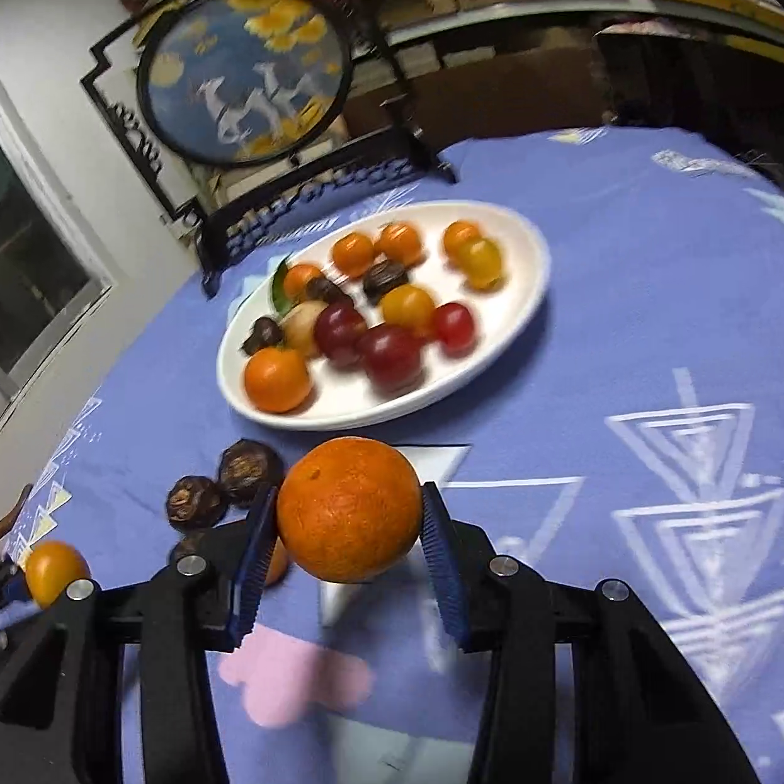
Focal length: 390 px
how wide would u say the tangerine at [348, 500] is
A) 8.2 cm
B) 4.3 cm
B
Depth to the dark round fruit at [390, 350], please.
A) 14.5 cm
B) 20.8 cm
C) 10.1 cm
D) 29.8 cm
B
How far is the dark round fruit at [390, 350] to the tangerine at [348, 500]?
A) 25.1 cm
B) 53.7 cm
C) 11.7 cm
C
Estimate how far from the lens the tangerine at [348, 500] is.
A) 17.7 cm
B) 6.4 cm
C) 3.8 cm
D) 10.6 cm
D
